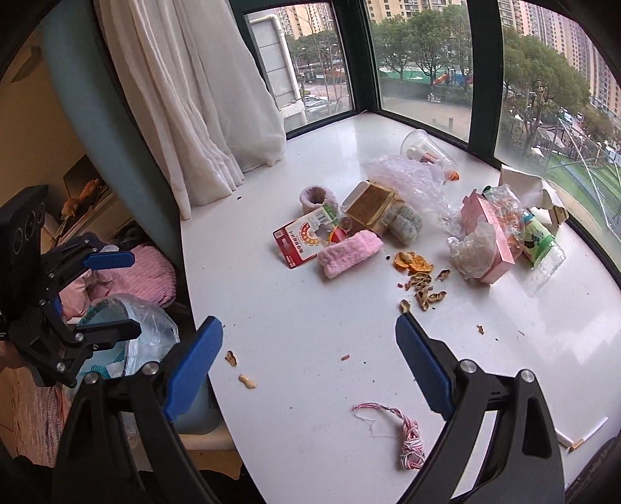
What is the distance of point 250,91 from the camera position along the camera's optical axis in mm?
472

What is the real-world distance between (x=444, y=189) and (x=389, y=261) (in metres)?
0.242

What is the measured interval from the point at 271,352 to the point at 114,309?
318 mm

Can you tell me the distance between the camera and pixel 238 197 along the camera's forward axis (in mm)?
597

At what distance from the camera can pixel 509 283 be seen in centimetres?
28.8

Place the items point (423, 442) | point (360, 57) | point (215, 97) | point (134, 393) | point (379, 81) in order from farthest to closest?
point (379, 81) > point (360, 57) > point (215, 97) > point (423, 442) > point (134, 393)

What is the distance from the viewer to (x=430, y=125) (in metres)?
0.618

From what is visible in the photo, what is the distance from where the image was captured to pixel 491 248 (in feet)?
0.875

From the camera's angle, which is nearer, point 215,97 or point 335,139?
point 215,97

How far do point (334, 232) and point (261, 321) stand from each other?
19.8 cm

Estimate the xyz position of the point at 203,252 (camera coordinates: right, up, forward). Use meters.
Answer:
(-0.234, 0.008, 0.493)

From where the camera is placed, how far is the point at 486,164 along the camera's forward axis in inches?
18.72

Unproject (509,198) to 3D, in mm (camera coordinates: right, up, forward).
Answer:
(352, 102, 295)

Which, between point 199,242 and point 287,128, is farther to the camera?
point 287,128

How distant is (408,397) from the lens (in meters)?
0.242

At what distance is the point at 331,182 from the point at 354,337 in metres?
0.369

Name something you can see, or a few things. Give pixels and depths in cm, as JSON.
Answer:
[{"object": "lined bin", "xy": [153, 334], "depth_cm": 31.1}, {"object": "peanut shells", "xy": [425, 289], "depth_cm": 31.5}]

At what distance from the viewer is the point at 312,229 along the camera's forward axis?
0.426 meters
